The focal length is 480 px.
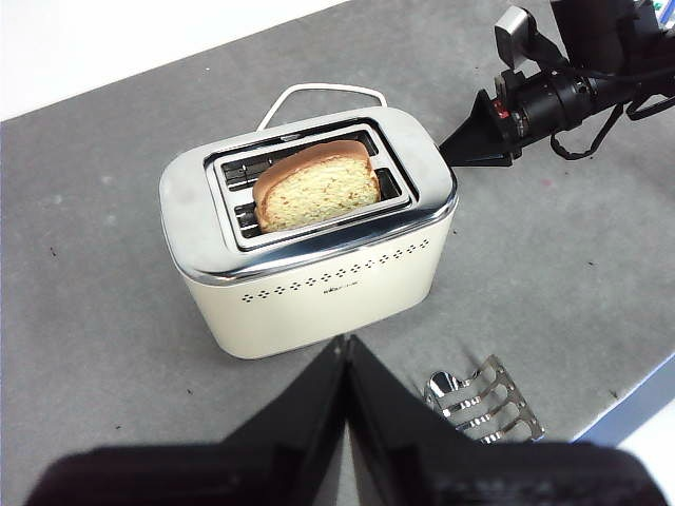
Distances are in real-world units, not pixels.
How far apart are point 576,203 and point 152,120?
1.991 feet

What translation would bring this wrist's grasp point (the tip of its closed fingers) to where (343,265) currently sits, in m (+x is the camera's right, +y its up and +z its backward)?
(-0.002, 0.018, -0.257)

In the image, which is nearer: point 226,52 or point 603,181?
point 603,181

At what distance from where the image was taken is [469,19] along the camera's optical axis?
0.851 meters

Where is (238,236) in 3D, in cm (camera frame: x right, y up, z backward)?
(-8.3, 1.3, -37.5)

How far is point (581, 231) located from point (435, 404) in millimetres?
298

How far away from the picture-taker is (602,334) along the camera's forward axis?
1.737ft

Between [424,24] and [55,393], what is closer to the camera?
[55,393]

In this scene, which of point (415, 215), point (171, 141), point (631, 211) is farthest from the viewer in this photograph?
point (171, 141)

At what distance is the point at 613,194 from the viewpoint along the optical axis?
0.637 metres

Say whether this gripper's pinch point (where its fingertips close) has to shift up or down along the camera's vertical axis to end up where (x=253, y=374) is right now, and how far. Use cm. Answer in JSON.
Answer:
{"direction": "down", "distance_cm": 10.0}

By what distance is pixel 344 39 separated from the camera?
2.684 ft

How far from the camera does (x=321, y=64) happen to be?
2.559 feet

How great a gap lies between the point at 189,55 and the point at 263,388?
58.2 centimetres

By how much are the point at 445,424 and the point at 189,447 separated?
0.153ft

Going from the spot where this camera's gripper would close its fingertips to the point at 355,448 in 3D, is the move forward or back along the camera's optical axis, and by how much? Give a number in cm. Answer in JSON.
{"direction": "back", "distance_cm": 2.4}

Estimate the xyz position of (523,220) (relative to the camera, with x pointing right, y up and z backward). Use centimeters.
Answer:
(22.7, 4.2, -61.2)

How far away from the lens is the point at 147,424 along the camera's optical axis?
18.68 inches

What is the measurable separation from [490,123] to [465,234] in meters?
0.136

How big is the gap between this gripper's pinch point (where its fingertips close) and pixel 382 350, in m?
0.393

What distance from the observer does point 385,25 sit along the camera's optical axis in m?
0.840

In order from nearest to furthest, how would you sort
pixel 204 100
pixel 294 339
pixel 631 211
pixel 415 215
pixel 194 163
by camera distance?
pixel 415 215, pixel 194 163, pixel 294 339, pixel 631 211, pixel 204 100

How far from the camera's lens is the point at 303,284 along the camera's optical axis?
0.391 meters

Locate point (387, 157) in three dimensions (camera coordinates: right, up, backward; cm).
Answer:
(3.8, 8.6, -42.9)

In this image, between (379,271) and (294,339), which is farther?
(294,339)

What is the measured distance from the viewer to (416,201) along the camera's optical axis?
0.403m

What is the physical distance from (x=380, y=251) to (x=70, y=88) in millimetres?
613
